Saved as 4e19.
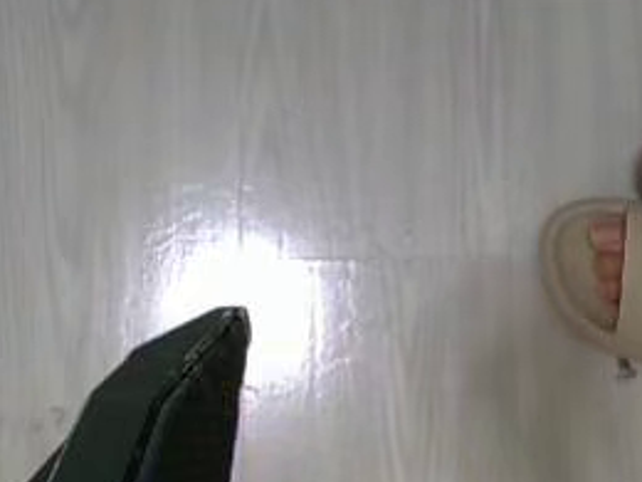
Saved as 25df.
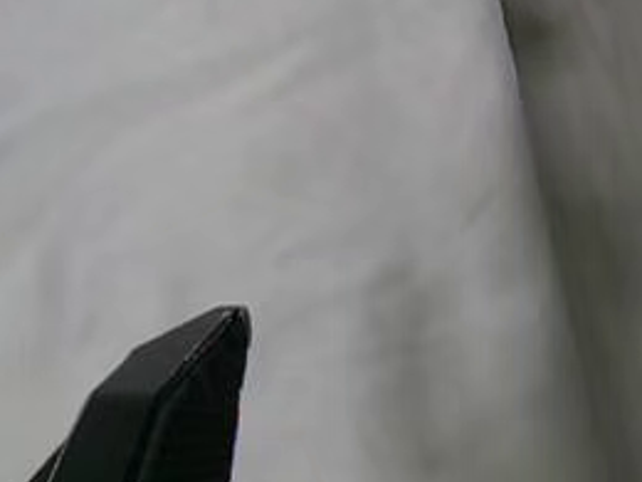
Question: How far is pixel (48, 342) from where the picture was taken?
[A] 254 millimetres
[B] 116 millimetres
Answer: A

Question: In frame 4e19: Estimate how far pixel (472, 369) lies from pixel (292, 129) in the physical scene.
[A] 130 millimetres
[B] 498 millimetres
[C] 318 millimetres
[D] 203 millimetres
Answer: D

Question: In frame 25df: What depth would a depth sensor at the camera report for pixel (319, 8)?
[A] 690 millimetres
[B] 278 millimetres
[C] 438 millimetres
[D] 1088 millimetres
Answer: B

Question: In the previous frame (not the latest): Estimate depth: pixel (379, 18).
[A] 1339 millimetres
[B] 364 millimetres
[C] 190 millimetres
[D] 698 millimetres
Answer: D

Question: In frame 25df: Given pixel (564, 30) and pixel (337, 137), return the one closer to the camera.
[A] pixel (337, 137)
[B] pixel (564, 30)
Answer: A

